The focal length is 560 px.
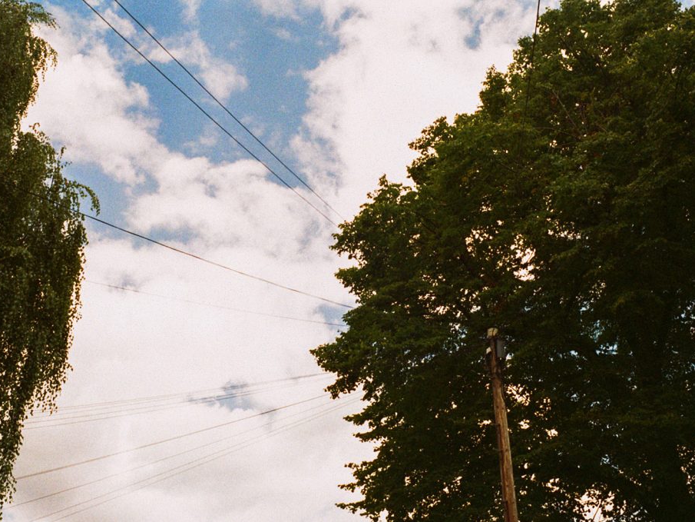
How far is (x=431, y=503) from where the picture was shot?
603 inches

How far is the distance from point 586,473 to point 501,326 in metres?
4.02

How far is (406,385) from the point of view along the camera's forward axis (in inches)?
586

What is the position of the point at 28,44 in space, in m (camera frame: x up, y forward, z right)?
(5.22, 13.48, -7.71)

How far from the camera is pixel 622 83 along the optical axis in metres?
15.2

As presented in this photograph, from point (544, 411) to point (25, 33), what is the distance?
52.3ft

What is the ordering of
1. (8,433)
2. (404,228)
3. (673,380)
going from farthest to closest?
(404,228) → (673,380) → (8,433)

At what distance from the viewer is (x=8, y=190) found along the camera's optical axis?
38.1 feet

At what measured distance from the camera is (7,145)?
11.8m

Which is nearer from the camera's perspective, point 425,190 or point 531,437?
point 531,437

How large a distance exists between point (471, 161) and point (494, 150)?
0.67 meters

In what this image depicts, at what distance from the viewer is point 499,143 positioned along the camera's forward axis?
49.3ft

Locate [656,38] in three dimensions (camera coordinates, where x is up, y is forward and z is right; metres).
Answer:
(4.95, 12.69, 6.87)

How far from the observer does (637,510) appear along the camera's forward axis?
13.8 meters

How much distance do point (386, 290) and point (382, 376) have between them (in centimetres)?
241

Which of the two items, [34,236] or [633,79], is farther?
[633,79]

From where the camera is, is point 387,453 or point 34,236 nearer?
point 34,236

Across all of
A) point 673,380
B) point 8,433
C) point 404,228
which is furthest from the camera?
point 404,228

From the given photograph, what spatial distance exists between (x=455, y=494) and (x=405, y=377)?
3204 millimetres

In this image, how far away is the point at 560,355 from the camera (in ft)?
47.9

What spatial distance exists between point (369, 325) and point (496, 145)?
5953 millimetres

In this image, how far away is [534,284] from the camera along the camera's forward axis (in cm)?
1428

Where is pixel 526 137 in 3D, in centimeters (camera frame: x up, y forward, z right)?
(330, 1514, 477)
